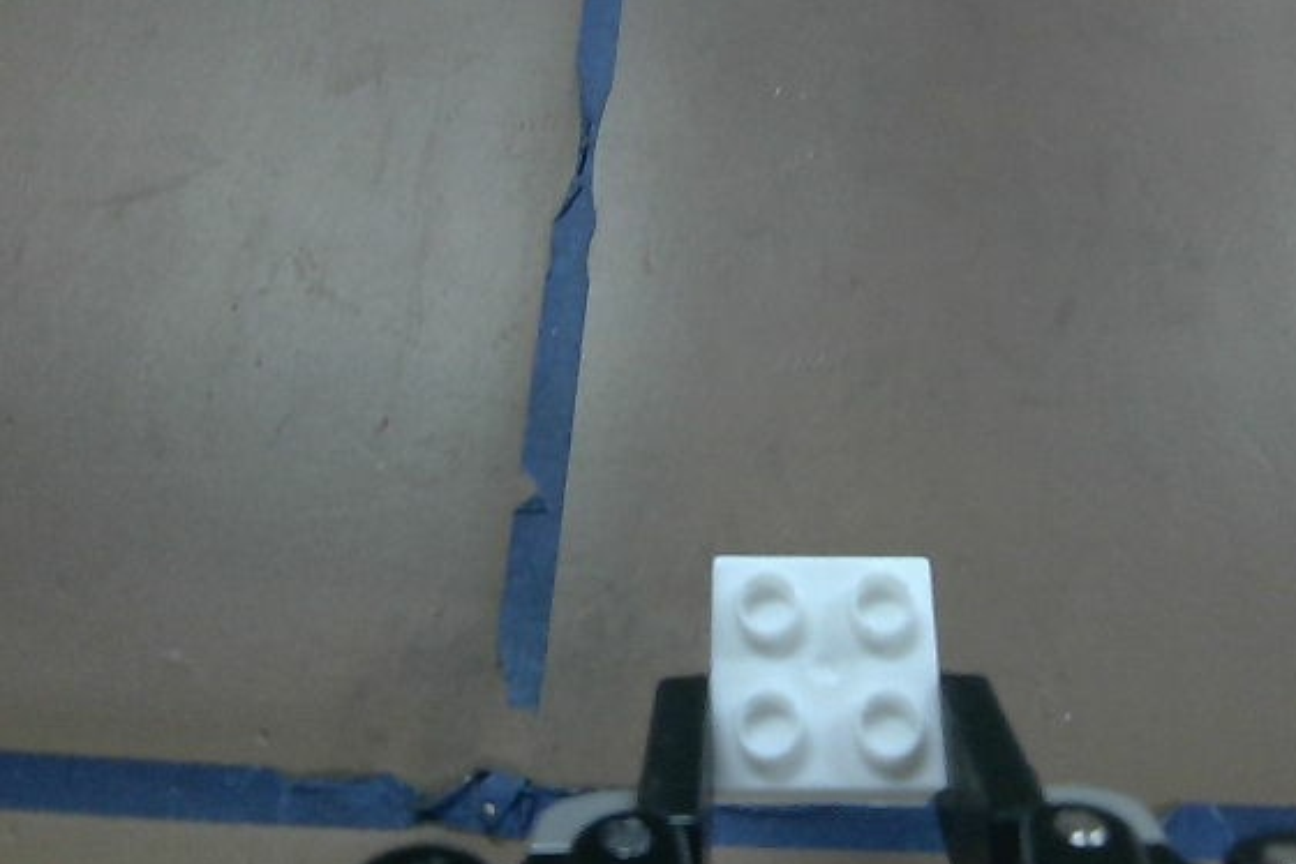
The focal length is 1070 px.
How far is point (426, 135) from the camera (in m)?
0.26
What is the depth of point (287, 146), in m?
0.26
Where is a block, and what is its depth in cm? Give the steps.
Pixel: (823, 668)
Edge pixels: (827, 557), (827, 802)
Size in the image = 802 − 557 = 245 px
True size ≈ 3.2 cm
Depth = focal length × true size ÷ size in the image = 1070 × 3.2 ÷ 245 = 14.0 cm
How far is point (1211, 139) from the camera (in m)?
0.27
